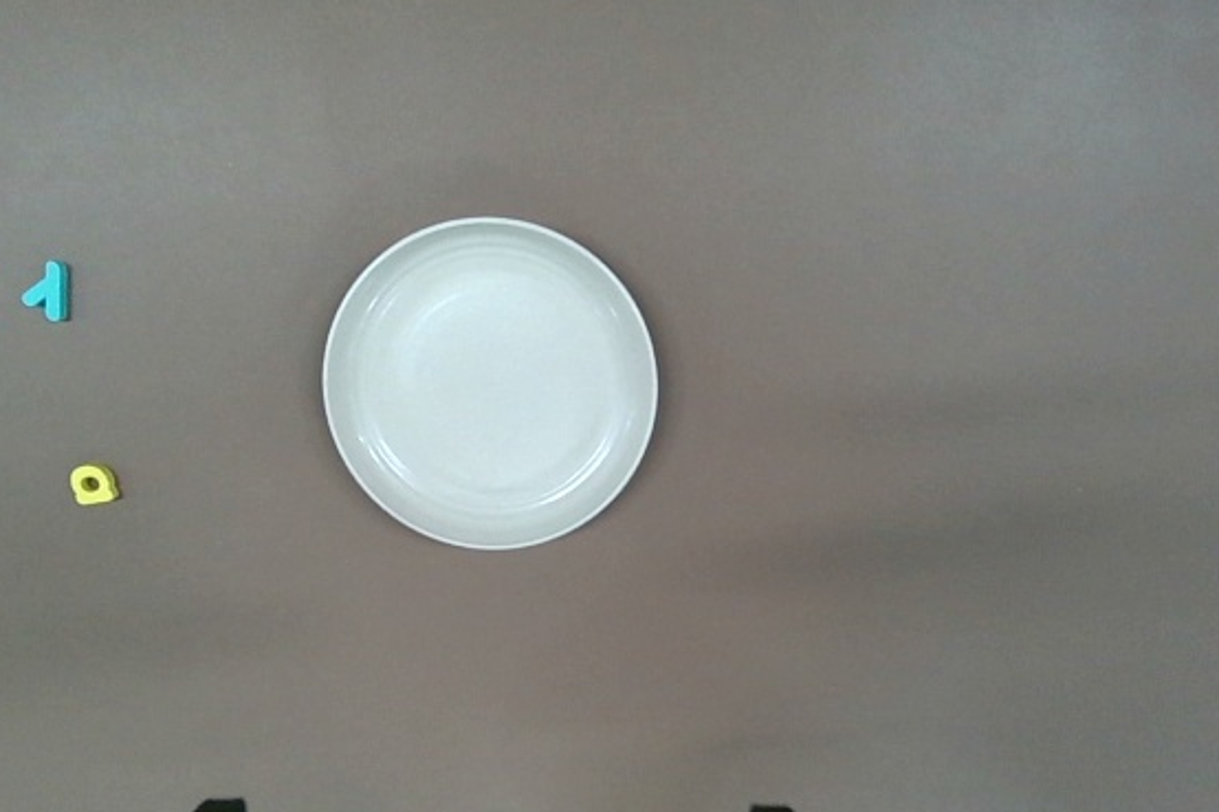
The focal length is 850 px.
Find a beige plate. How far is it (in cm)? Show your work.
Position in the image: (491, 383)
Opposite edges: (322, 385), (659, 385)
Apparent size = 659 - 322 = 337 px
Real size: about 20.1 cm
Distance from the camera = focal length * real size / apparent size = 850 * 20.1 / 337 = 50.7 cm
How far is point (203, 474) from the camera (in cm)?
54.6
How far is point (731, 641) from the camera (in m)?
0.586
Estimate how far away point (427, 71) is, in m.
0.473
